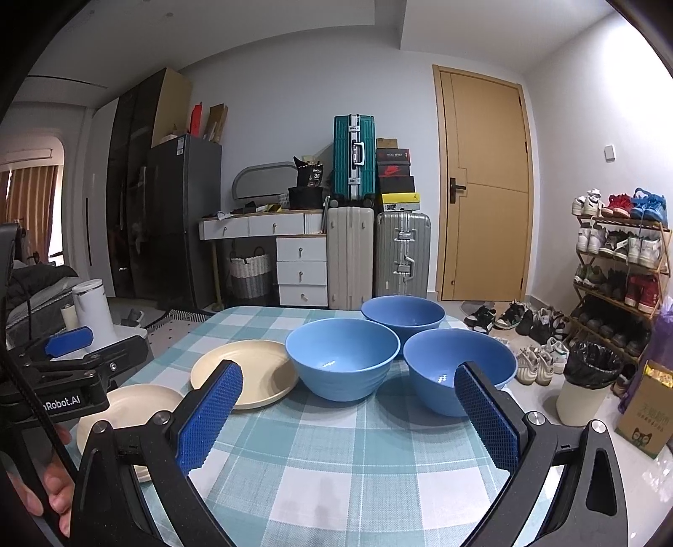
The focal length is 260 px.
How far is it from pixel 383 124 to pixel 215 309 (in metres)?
2.041

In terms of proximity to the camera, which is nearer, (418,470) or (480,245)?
(418,470)

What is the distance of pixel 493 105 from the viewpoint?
1.662m

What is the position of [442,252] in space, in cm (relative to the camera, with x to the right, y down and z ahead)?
(88.9, -18.4, 204.2)

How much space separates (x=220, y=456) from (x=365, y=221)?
1.497 m

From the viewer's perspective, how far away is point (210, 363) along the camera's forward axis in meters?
0.416

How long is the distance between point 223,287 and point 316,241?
3.160 ft

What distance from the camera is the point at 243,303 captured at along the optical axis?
1.833 meters

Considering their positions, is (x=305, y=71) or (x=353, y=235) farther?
(x=305, y=71)

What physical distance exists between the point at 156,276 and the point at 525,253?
3.343m

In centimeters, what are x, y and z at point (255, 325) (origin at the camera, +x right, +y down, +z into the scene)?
(-20.6, 13.1, 62.7)

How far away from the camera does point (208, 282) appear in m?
2.011

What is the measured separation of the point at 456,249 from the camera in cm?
201.9

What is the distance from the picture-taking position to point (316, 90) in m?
1.863

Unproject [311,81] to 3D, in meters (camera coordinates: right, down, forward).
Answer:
(-0.244, -1.723, 1.847)

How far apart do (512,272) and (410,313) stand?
2032 mm

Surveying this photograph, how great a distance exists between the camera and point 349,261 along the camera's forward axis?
5.441 feet

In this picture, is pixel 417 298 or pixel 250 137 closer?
pixel 417 298

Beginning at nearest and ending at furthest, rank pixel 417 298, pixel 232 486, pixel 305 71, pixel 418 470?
pixel 232 486, pixel 418 470, pixel 417 298, pixel 305 71

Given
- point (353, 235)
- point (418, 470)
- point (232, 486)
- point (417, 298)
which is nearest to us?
point (232, 486)

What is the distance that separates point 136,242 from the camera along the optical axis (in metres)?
1.888

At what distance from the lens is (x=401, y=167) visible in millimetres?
1656

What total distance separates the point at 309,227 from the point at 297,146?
2.791 feet
